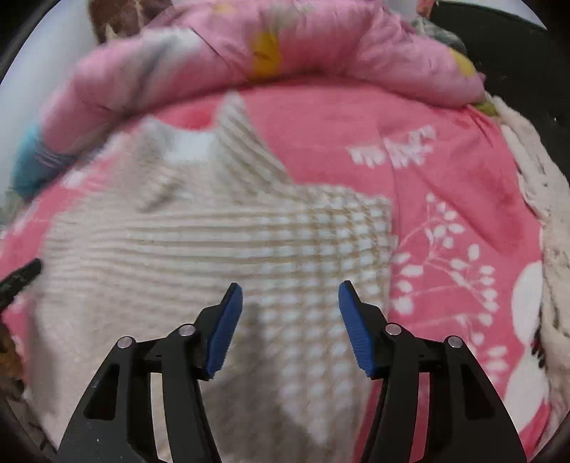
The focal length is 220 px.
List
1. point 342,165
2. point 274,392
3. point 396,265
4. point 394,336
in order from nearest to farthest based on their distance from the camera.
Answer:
point 394,336 < point 274,392 < point 396,265 < point 342,165

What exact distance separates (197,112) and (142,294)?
34.9 cm

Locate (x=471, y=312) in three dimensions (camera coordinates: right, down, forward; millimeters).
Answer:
(152, 65, 130)

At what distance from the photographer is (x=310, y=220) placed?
172mm

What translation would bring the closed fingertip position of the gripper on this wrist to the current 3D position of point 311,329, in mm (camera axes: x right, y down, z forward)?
(12, 25, 5)

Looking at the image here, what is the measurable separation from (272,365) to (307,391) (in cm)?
2.9

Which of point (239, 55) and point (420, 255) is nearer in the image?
point (420, 255)

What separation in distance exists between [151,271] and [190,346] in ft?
0.399

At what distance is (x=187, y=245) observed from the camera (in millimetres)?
167

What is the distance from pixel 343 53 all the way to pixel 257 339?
546 mm

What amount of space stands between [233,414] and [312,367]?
0.207 ft

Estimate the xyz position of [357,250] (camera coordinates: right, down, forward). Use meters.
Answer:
(0.050, 0.012, 0.160)

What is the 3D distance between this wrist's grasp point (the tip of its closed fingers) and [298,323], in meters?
0.023

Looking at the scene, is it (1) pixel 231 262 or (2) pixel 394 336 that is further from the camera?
(1) pixel 231 262

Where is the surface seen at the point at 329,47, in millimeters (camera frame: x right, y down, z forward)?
(85, -411, 347)

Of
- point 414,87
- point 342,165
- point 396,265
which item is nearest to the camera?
point 396,265

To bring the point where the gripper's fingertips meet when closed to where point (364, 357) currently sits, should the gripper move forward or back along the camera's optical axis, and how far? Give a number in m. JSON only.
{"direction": "back", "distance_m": 0.055}

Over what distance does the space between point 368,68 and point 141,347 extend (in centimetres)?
57.4

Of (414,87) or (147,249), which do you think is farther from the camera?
(414,87)

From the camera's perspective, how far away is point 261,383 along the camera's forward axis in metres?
0.117

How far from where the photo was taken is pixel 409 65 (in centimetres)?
33.5

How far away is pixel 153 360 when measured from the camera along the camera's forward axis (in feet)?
0.198

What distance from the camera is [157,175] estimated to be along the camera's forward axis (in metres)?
0.231

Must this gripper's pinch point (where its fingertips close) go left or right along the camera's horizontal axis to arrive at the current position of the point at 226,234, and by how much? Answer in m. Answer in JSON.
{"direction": "left", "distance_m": 0.052}

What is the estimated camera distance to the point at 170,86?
15.36 inches

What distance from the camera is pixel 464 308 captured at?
0.134 metres

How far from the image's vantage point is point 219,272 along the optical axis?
0.158 m
